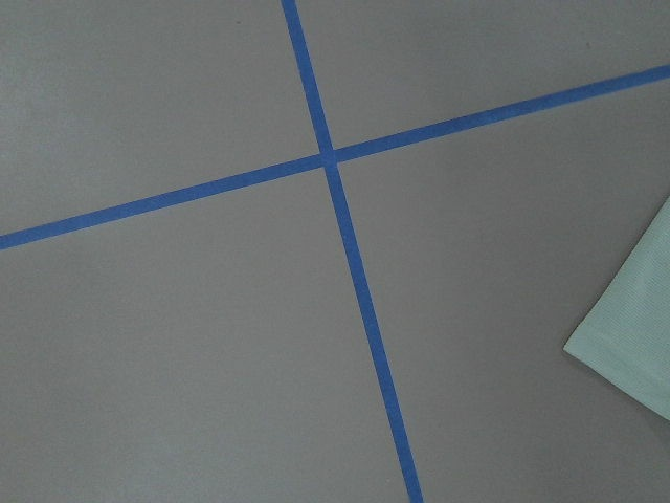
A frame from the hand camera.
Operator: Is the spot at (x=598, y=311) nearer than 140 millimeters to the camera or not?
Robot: nope
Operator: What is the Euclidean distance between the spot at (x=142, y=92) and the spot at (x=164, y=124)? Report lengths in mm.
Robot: around 28 millimeters
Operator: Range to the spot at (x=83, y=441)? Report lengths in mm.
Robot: around 360 millimeters
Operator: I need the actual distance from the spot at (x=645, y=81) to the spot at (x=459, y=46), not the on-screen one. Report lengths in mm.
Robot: around 139 millimeters
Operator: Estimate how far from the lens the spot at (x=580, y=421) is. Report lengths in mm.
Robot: around 355 millimeters
